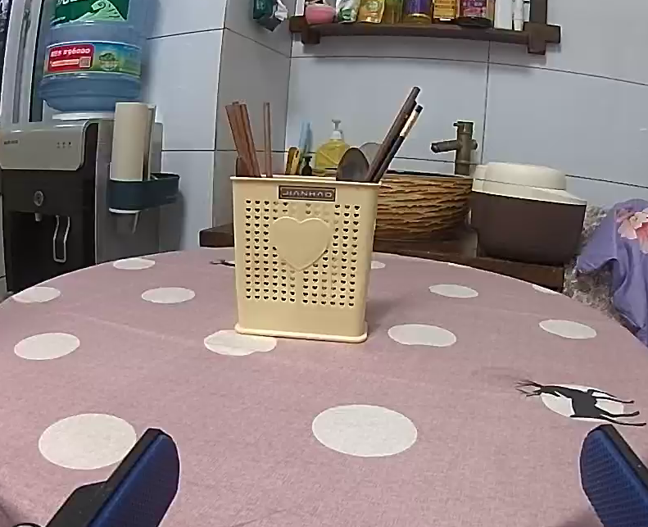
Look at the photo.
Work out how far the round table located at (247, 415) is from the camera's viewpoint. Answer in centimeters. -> 34.3
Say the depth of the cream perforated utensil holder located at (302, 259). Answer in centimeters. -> 47.8
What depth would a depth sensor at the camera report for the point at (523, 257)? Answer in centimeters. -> 90.9
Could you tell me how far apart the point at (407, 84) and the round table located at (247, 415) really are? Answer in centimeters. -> 123.6
